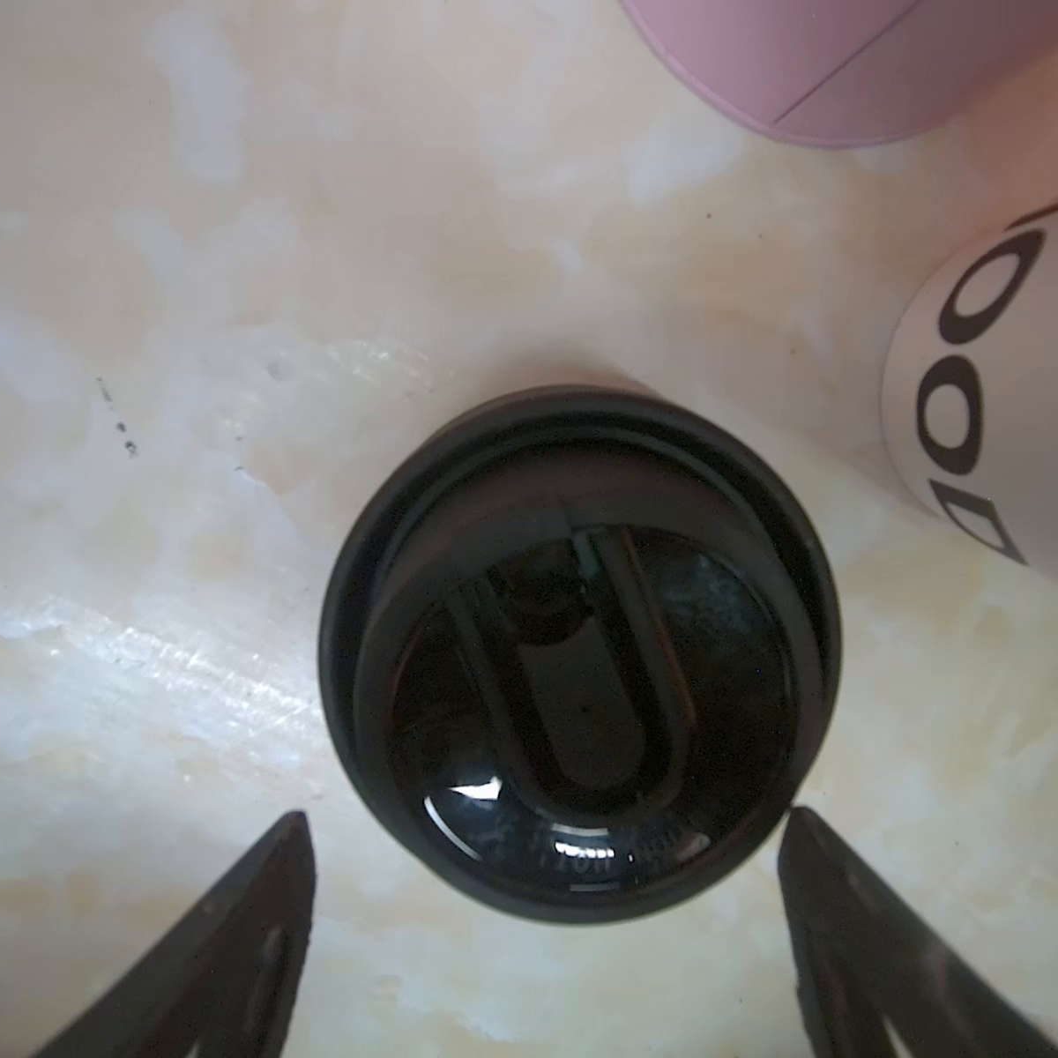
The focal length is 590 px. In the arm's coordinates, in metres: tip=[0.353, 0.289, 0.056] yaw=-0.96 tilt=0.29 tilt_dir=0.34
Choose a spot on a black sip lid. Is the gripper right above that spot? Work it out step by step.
Black sip lid: pixel (579, 637)
Where the gripper would land: (538, 841)
Gap right in the picture: about 0.005 m
Gap up in the picture: about 0.035 m
Picture right, in the arm's axes = (cos(yaw), sin(yaw)) = (cos(-0.96), sin(-0.96)) = (0.574, -0.819)
Picture up, in the arm's axes = (-sin(yaw), cos(yaw)) = (0.819, 0.574)
Move = gap right * picture right + gap up * picture up = 0.005 * (0.574, -0.819) + 0.035 * (0.819, 0.574) = (0.032, 0.016) m
Goal = tip + move = (0.353, 0.289) + (0.032, 0.016) = (0.385, 0.305) m
Length of the move = sqrt(0.032^2 + 0.016^2) = 0.036 m
Lined up (within 0.02 m)? 0.036 >= 0.02, so no
